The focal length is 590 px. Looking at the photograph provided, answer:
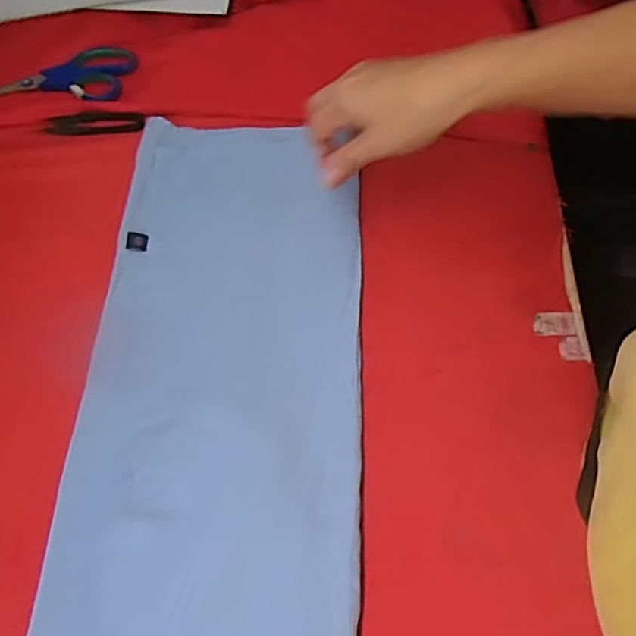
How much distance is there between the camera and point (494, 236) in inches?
18.85

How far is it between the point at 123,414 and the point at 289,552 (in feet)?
0.514

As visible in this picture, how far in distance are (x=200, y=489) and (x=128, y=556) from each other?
0.195 ft

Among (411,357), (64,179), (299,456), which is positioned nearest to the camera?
(299,456)

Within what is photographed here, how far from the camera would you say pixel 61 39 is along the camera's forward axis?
0.620 metres

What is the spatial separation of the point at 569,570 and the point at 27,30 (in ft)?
2.336

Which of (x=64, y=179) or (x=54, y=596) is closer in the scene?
(x=54, y=596)

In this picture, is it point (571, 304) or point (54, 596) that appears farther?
point (571, 304)

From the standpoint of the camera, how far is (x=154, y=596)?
14.17 inches

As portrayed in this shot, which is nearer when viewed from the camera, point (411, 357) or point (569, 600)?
point (569, 600)

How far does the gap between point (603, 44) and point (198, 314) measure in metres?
0.321

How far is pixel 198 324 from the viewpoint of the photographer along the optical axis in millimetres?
452

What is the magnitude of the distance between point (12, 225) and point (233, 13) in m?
0.309

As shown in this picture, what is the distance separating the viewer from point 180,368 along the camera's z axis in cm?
43.7

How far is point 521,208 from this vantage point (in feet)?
1.610

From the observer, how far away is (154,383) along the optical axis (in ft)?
1.425

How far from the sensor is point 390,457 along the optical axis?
0.420 meters

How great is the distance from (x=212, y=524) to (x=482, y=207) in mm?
330

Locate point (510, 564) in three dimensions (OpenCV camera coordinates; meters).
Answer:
(0.126, 0.161, 0.385)

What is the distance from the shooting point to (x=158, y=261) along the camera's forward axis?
1.569 ft

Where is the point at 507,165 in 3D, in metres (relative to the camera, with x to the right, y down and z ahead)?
(0.166, -0.133, 0.516)

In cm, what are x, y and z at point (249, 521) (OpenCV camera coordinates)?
(-4.4, 13.1, 37.6)

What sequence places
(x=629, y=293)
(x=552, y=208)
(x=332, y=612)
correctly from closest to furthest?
(x=332, y=612) → (x=552, y=208) → (x=629, y=293)
